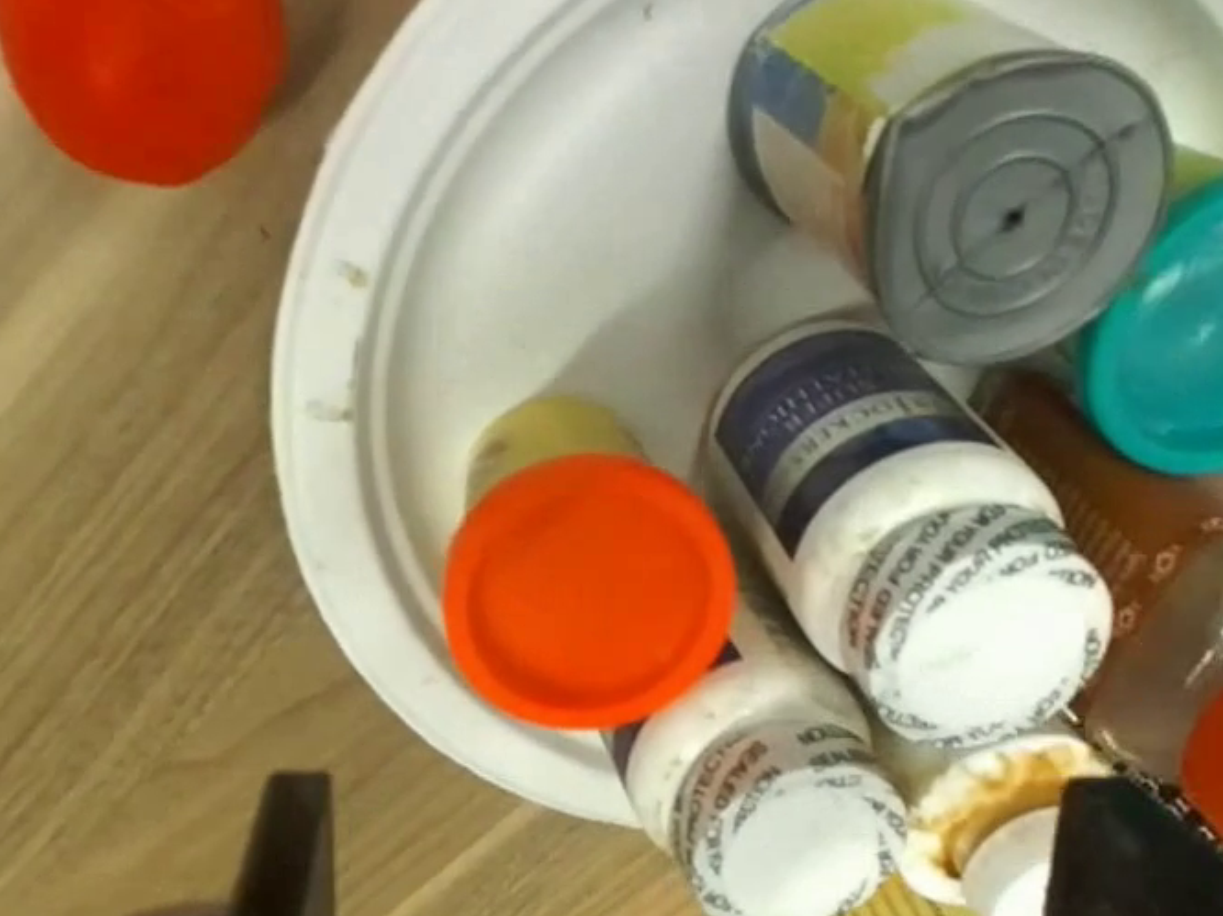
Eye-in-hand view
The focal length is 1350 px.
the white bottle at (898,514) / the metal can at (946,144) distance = 0.054 metres
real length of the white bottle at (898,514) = 0.083 metres
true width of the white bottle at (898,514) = 0.042 metres
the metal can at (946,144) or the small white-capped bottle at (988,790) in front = The metal can
